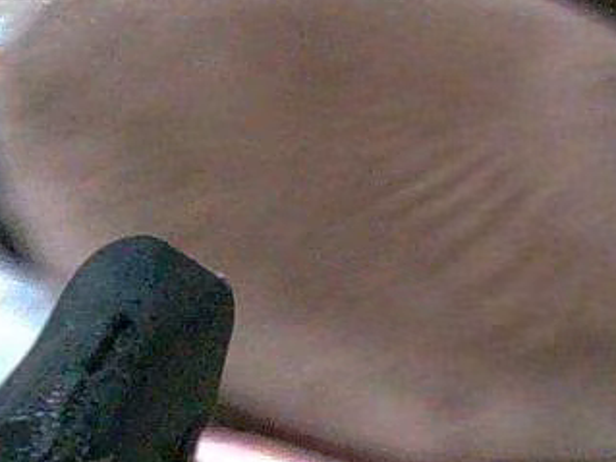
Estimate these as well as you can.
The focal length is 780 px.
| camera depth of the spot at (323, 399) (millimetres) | 414 |
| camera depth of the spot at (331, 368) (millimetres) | 416 |
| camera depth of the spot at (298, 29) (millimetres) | 632 |
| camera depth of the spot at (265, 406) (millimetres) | 427 |
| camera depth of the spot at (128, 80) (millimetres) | 603 |
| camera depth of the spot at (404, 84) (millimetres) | 562 |
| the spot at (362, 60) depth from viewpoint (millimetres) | 590 |
